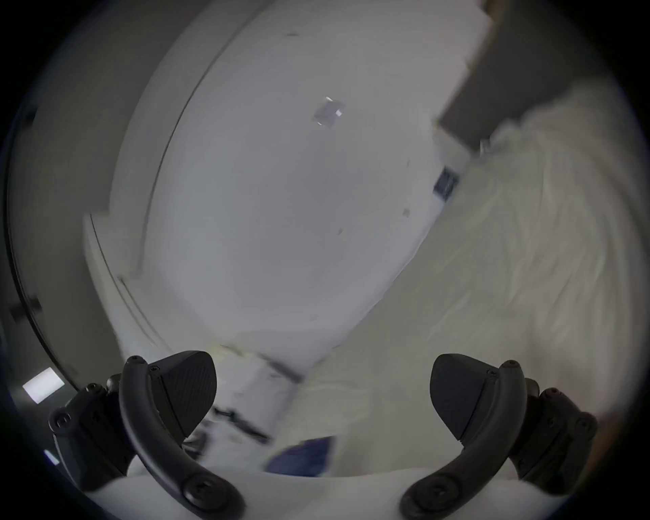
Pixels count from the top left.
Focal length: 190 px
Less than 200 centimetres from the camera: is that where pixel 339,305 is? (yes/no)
Yes.
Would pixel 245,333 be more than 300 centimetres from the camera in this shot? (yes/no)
No.
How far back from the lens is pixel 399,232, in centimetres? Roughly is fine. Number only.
114
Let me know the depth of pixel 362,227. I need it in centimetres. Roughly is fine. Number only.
119
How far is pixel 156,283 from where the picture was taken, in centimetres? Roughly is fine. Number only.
181
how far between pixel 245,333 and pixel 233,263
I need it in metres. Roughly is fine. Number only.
0.65
